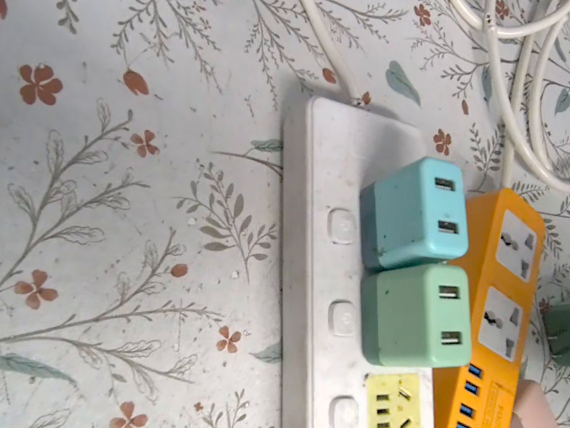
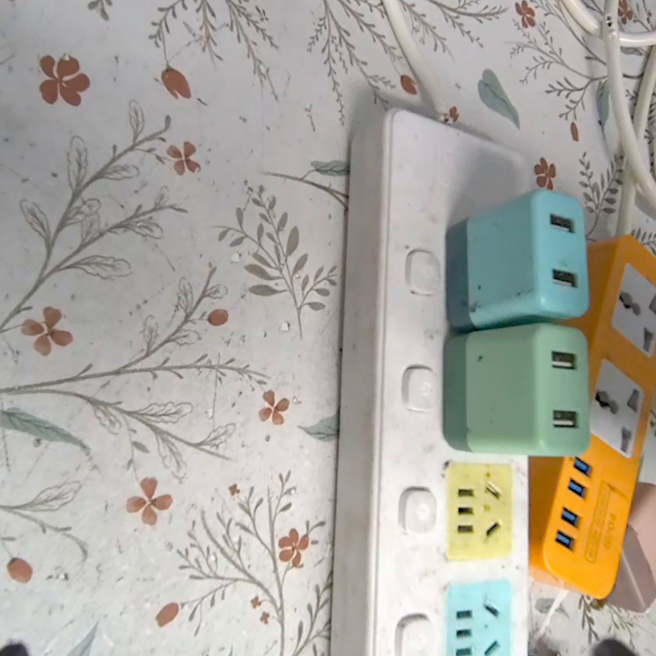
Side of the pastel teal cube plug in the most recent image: right.
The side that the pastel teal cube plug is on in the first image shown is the right.
